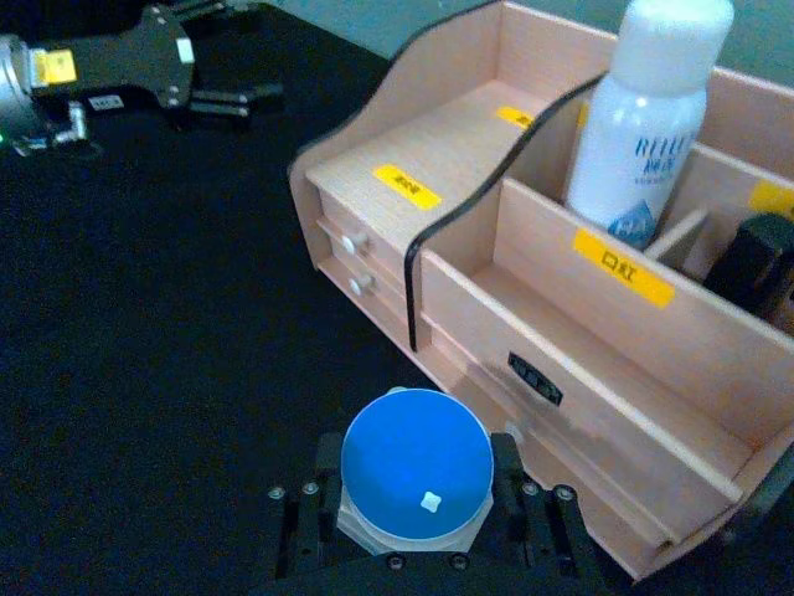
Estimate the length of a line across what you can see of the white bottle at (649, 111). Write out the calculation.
True span ~ 4.3 cm
Edge pixels: (595, 90), (698, 130)
Span in the image = sqrt((698 - 595)**2 + (130 - 90)**2) = 110 px
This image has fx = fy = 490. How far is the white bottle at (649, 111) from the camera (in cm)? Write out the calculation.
Depth = focal length * true span / span in the image = 490 * 4.3 / 110 = 19.2 cm
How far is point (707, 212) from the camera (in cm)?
23.3
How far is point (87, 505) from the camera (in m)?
0.261
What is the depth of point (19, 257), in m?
0.390
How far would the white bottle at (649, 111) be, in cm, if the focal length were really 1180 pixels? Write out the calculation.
Depth = focal length * true span / span in the image = 1180 * 4.3 / 110 = 46.1 cm
